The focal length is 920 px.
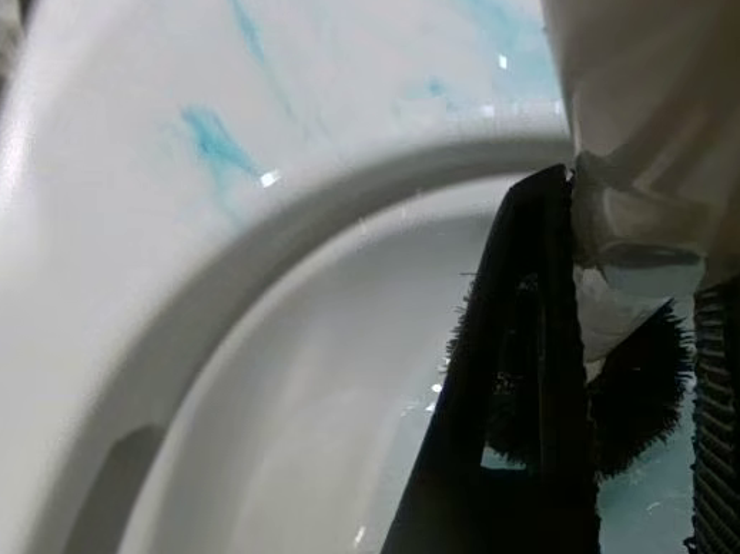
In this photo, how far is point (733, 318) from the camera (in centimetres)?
9.5

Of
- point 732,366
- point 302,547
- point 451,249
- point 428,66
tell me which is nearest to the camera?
point 732,366

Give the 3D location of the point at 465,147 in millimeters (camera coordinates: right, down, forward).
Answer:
(28, -37, 261)

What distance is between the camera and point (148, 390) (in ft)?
0.966

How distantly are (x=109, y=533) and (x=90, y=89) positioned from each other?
140 millimetres

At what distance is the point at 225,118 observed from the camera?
0.266 m

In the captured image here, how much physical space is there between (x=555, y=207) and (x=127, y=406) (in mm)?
202

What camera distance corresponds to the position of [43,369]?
0.276m

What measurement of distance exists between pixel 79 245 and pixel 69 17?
65 mm

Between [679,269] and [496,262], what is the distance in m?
0.022

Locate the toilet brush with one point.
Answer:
[630,396]

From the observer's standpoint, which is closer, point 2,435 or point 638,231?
point 638,231

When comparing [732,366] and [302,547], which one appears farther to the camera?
[302,547]

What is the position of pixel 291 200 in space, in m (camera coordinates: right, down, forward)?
(-0.021, -0.022, 0.266)

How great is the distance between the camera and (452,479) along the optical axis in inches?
3.31

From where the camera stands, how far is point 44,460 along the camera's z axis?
0.274 meters

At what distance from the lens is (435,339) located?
382mm

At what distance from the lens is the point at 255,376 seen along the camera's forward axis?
0.346 meters
